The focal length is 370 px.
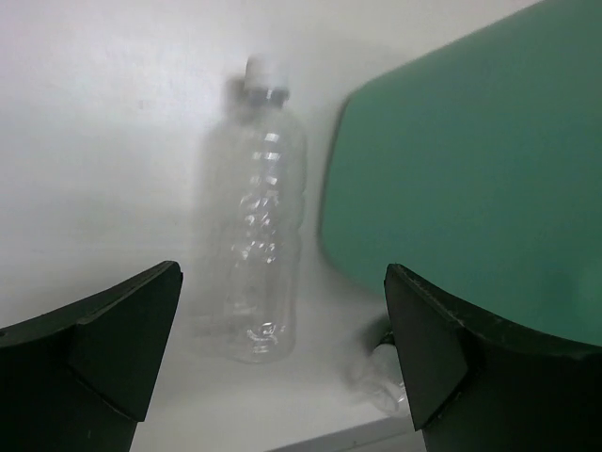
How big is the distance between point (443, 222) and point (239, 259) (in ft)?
0.553

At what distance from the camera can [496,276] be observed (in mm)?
163

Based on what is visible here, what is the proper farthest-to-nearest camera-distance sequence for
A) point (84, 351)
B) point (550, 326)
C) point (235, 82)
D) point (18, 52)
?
point (235, 82) → point (18, 52) → point (550, 326) → point (84, 351)

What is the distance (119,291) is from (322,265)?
9.53 inches

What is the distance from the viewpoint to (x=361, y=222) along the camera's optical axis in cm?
25.9

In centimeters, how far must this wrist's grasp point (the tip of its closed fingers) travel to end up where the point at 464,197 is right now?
9.9

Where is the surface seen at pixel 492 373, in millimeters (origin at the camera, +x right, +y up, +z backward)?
(37, -27, -69)

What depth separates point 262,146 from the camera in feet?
0.984

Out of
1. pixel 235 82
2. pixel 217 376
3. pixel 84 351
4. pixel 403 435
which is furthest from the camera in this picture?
pixel 403 435

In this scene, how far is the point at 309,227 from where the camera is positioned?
32.6cm

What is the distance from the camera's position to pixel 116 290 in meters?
0.108

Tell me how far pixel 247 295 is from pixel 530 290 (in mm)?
212

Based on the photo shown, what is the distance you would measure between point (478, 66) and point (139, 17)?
8.66 inches

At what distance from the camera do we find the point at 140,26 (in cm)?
25.3

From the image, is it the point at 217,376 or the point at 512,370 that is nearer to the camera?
the point at 512,370

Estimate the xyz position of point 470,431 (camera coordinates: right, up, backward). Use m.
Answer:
(0.038, -0.044, -0.079)

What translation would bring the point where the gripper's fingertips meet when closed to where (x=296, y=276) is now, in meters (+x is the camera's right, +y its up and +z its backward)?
(0.008, -0.025, -0.178)

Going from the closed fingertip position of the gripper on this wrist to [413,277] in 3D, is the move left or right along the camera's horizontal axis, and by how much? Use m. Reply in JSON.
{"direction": "right", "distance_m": 0.045}

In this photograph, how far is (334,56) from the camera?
0.317 metres

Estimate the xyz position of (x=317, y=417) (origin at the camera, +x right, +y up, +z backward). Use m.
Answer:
(0.023, -0.183, -0.357)

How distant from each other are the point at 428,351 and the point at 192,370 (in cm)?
24.4

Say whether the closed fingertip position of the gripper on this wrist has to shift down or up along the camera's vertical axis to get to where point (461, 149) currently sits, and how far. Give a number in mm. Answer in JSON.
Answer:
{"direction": "up", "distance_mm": 57}

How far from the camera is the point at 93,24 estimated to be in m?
0.241

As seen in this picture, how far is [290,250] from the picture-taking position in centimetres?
32.1

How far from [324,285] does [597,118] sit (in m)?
0.243

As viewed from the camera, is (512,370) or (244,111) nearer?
(512,370)

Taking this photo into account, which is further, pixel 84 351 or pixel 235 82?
pixel 235 82
